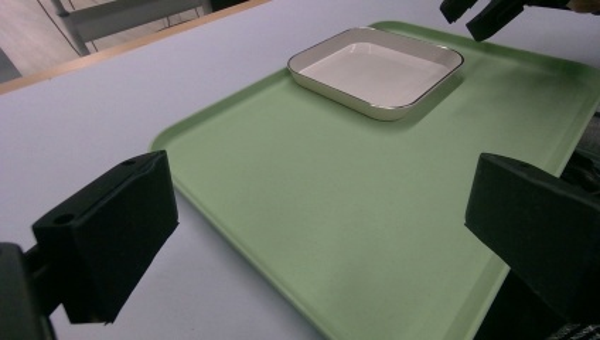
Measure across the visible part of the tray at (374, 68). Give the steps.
True span ≈ 15.0 cm
Opposite edges: (301, 52), (432, 89)
Span in pixels = sqrt((432 - 301)^2 + (89 - 52)^2) = 136 px
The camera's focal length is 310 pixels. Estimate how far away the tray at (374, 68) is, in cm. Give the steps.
Distance = focal length * true span / span in pixels = 310 * 15.0 / 136 = 34.2 cm
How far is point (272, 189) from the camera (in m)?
0.232
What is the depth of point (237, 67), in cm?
38.3
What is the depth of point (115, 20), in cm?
105.5
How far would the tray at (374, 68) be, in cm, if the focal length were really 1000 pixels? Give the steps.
Distance = focal length * true span / span in pixels = 1000 * 15.0 / 136 = 110.3 cm
